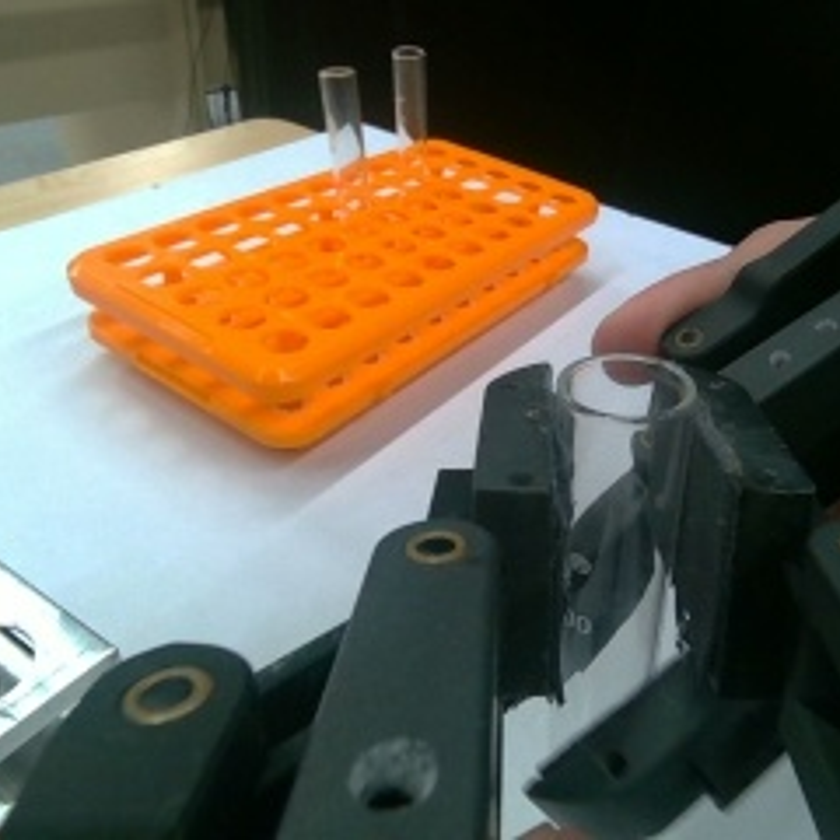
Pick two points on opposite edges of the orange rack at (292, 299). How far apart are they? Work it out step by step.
Physical span ~ 23.4 cm
Edges: (139, 366), (592, 219)
Apparent span = sqrt((592 - 139)**2 + (366 - 219)**2) = 476 px
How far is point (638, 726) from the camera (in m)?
0.088
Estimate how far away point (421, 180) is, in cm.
41.5
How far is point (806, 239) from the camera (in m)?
0.133
